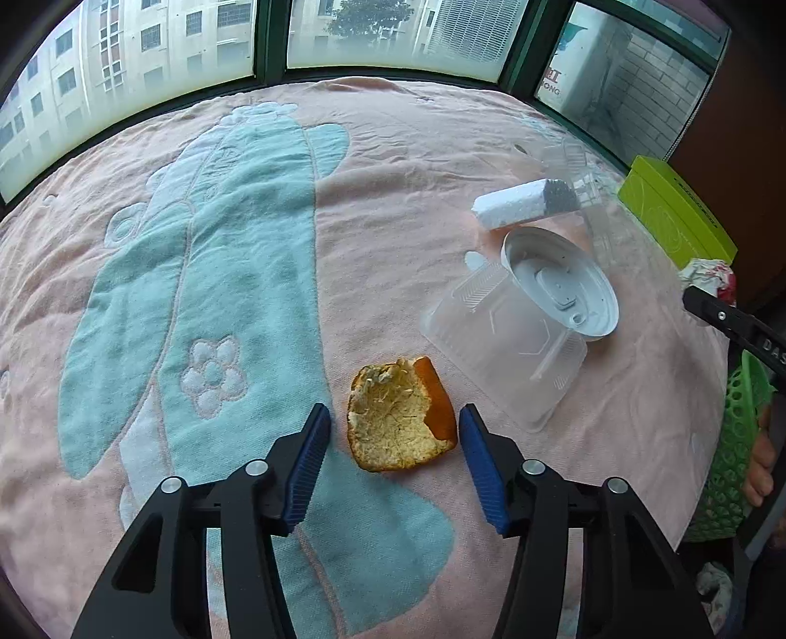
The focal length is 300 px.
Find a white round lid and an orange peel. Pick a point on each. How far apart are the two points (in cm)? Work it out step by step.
White round lid: at (559, 283), depth ~ 18.7 cm
Orange peel: at (397, 418), depth ~ 11.7 cm
Gap across the image ~ 13.4 cm
Depth gap = 18.7 - 11.7 = 7.0 cm
Distance = sqrt(gap across the image**2 + depth gap**2) = sqrt(13.4**2 + 7.0**2) = 15.1 cm
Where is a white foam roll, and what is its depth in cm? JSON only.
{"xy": [521, 203], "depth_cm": 16.2}
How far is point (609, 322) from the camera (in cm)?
16.5
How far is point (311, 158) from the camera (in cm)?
22.6
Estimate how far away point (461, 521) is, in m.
0.11
